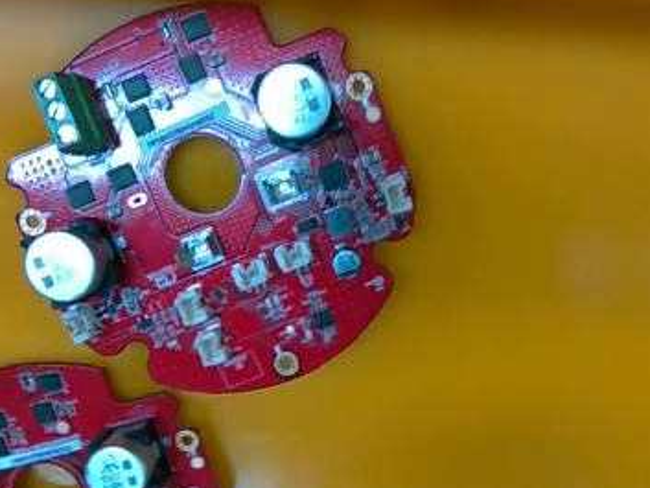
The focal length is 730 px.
Prompt: Does a 7 centimeters opening suffice to grasp the circuit board at (295, 266) across its width? Answer in JSON.
Response: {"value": false}

